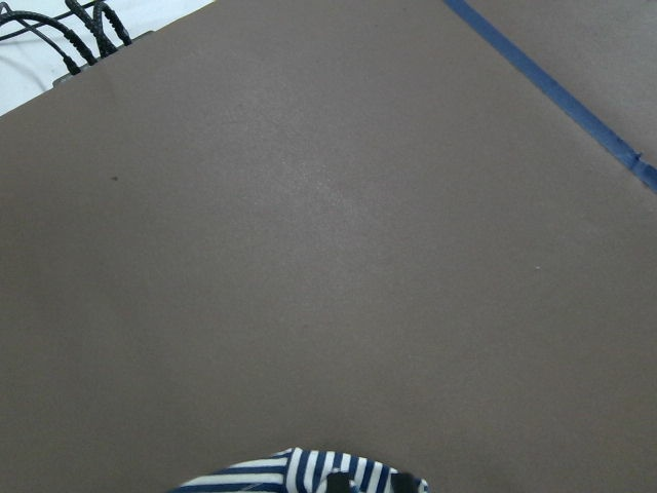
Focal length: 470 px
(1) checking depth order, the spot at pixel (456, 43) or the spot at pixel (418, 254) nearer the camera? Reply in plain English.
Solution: Looks like the spot at pixel (418, 254).
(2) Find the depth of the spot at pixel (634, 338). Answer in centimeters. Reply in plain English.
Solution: It's roughly 20.1 cm from the lens.
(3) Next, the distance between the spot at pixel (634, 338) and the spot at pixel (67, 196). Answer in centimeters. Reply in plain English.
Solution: roughly 27.6 cm
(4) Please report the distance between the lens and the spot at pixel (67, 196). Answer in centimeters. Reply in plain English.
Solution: Somewhere near 24.5 cm.
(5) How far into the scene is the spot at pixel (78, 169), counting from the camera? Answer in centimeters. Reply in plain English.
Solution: Close to 25.1 cm.
